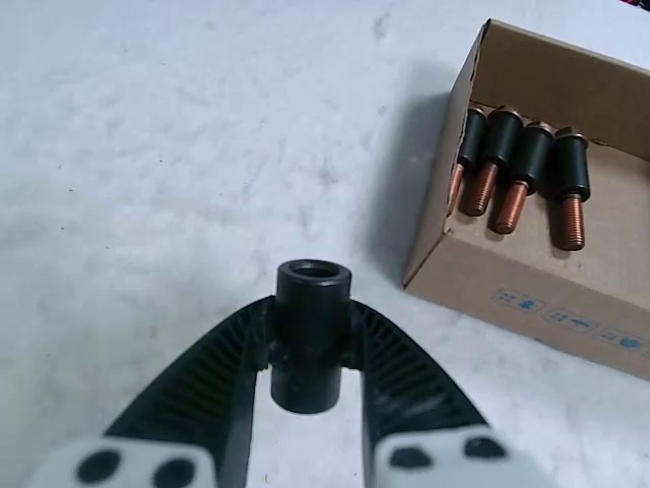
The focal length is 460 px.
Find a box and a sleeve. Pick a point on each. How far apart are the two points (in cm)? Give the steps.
Box: pixel (528, 290), depth ~ 18.0 cm
Sleeve: pixel (313, 290), depth ~ 12.1 cm
Difference across the image ~ 8.2 cm
Depth difference = 18.0 - 12.1 = 5.9 cm
Total distance = sqrt(difference across the image**2 + depth difference**2) = sqrt(8.2**2 + 5.9**2) = 10.1 cm
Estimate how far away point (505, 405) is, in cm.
19.2
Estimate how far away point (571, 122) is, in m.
0.27
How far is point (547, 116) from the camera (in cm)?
27.3
